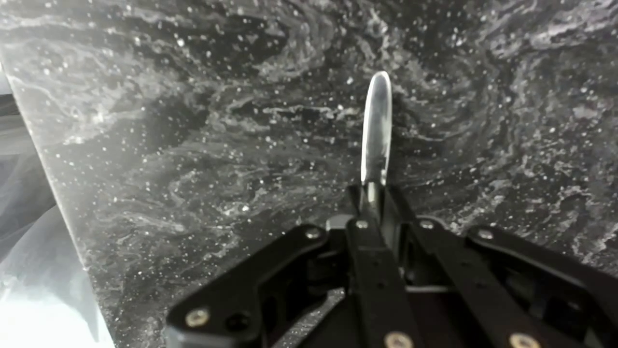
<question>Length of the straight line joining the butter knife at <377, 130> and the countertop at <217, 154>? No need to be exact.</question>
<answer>8 cm</answer>
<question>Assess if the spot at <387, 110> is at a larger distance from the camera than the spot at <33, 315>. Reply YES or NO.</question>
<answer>NO</answer>
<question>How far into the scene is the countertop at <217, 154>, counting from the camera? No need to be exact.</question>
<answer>17 cm</answer>
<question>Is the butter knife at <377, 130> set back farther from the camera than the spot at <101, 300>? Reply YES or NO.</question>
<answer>NO</answer>
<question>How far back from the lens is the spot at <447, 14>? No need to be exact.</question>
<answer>14 cm</answer>
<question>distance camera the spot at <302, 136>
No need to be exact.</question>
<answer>16 cm</answer>
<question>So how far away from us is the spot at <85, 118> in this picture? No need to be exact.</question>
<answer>16 cm</answer>
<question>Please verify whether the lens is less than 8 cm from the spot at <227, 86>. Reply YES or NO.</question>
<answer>NO</answer>
